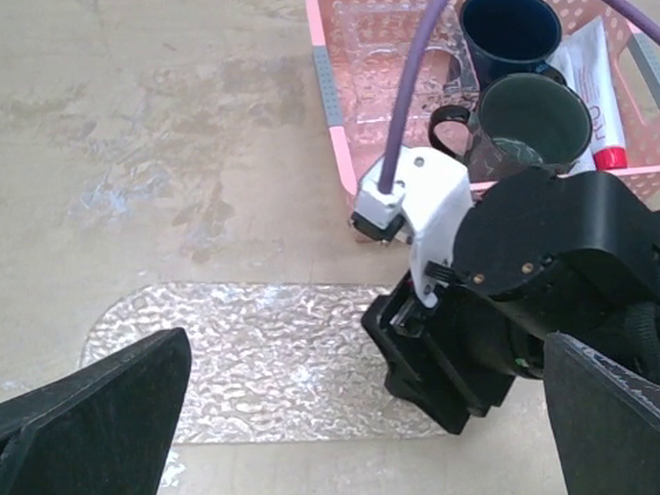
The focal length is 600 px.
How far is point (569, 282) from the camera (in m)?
0.220
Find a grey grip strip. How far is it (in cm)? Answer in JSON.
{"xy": [651, 69], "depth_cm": 51.2}
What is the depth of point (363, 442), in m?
0.418
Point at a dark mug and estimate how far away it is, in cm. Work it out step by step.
Location: (509, 22)
Opposite edges: (468, 43), (557, 17)
Span in pixels = sqrt((557 - 468)^2 + (43 - 17)^2) = 93 px
Real span ≈ 8.0 cm
Depth = focal length * real span / span in pixels = 600 * 8.0 / 93 = 51.6 cm
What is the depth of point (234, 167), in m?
0.502
